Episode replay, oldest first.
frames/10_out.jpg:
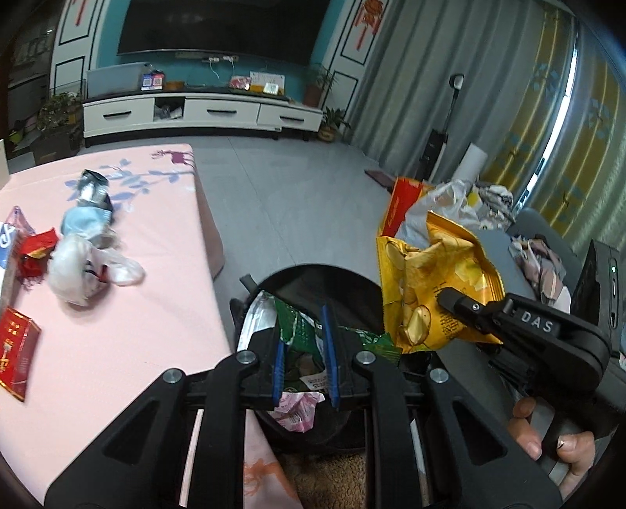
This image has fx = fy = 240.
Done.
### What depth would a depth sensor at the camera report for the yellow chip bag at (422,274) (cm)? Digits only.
16.5

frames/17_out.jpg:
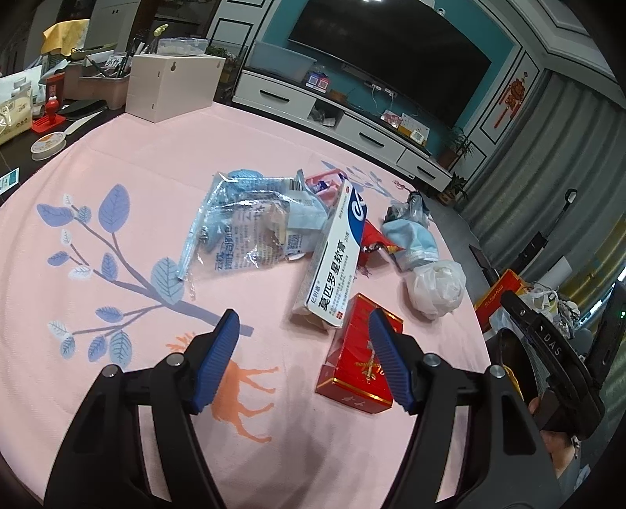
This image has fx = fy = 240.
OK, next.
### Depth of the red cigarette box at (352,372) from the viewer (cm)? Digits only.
14.9

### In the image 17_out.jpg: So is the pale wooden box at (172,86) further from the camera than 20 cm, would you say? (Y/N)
Y.

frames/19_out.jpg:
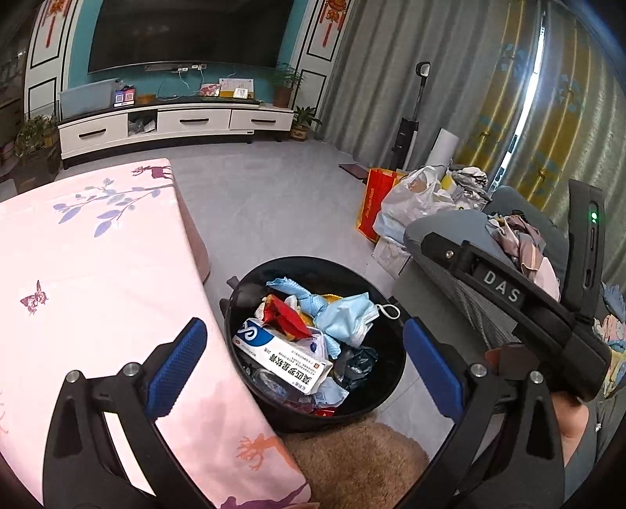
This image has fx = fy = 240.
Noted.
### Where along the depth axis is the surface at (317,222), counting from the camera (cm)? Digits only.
121.1

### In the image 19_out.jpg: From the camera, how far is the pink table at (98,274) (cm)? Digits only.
22.3

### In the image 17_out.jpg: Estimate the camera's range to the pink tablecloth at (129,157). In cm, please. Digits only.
22.7

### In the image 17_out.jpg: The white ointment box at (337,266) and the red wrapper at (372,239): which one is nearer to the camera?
white ointment box

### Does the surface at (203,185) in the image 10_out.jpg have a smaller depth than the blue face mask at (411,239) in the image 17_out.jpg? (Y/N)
N.

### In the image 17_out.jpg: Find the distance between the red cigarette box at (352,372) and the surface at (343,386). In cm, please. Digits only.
1.4

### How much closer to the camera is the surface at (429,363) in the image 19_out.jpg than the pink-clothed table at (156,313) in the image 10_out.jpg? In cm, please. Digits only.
11.7

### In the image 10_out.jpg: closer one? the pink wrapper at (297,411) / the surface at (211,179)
pink wrapper at (297,411)

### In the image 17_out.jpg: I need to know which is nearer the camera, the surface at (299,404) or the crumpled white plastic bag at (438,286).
surface at (299,404)

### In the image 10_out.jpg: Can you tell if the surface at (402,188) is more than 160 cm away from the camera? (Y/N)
N.

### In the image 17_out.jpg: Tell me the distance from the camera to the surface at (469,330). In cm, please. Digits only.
27.5

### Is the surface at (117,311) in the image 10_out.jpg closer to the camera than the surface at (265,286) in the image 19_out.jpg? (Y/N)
Y.

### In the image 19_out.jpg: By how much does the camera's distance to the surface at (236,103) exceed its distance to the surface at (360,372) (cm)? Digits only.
131.3

